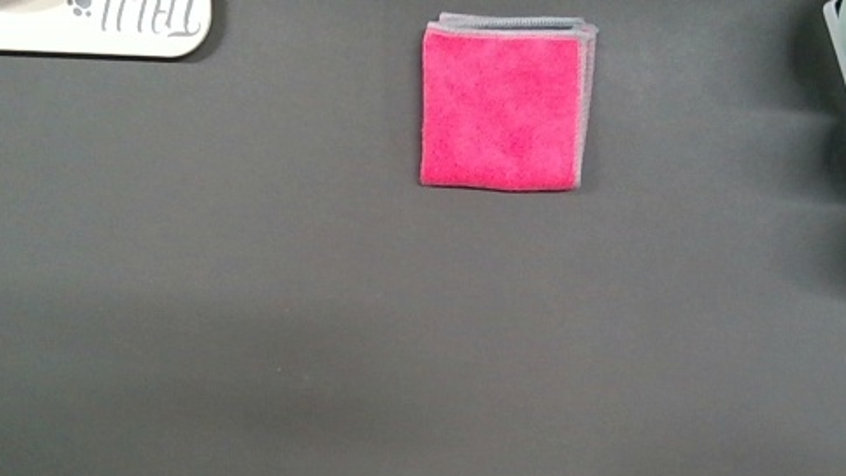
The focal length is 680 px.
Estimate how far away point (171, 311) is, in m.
0.573
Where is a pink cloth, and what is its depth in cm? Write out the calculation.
Pixel: (506, 81)
Edge pixels: (504, 189), (510, 20)
Span in the image = √((510 − 504)² + (189 − 20)²) = 169 px
Real span ≈ 12.2 cm
Distance = focal length × real span ÷ span in the image = 680 × 12.2 ÷ 169 = 49.1 cm
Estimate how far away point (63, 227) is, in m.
0.565
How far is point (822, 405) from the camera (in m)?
0.543
